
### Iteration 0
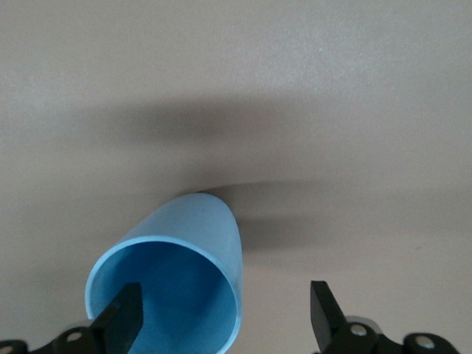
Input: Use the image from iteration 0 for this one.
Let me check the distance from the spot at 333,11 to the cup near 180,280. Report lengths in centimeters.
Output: 21.2

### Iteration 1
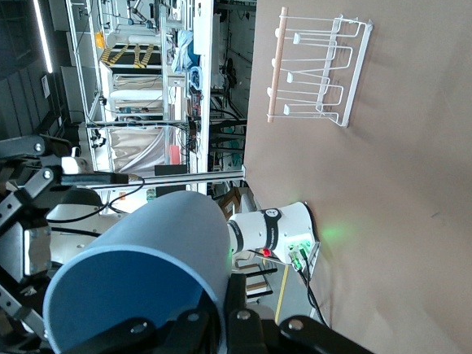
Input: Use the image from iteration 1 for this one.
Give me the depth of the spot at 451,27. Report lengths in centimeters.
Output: 48.8
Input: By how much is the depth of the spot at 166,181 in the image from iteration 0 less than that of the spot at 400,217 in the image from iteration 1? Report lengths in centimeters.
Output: 37.7

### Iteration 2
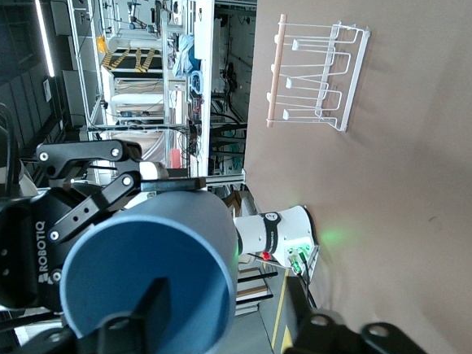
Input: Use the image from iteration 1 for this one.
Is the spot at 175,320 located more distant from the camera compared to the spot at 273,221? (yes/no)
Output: No
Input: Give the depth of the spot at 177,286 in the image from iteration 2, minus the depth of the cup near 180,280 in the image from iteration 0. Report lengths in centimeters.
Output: -3.4
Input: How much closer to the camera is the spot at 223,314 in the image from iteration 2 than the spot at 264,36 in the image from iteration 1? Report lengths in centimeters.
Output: 113.7
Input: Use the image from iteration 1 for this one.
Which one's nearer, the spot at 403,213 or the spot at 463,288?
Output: spot at 463,288
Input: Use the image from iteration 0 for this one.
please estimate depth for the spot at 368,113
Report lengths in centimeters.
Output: 22.1
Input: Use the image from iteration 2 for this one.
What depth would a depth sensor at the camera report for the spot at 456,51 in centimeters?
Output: 48.5
